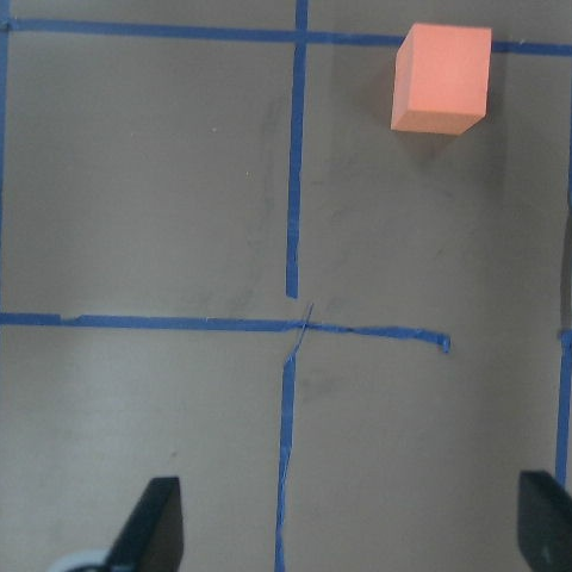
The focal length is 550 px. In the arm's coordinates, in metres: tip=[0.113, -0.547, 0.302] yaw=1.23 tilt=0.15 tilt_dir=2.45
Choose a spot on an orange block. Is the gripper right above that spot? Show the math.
Orange block: at (443, 60)
Going straight down, the gripper lands at: (304, 371)
Gap right in the picture ≈ 0.103 m
Gap up in the picture ≈ 0.232 m
Picture right, in the arm's axes = (cos(yaw), sin(yaw)) = (cos(1.23), sin(1.23)) = (0.334, 0.942)
Picture up, in the arm's axes = (-sin(yaw), cos(yaw)) = (-0.942, 0.334)
Move = gap right · picture right + gap up · picture up = 0.103 · (0.334, 0.942) + 0.232 · (-0.942, 0.334) = (-0.184, 0.175) m
New position = tip + move = (0.113, -0.547) + (-0.184, 0.175) = (-0.071, -0.372) m
Length of the move = √((-0.184)² + 0.175²) = 0.254 m
Lined up (within 0.02 m)? 0.254 ≥ 0.02, so no
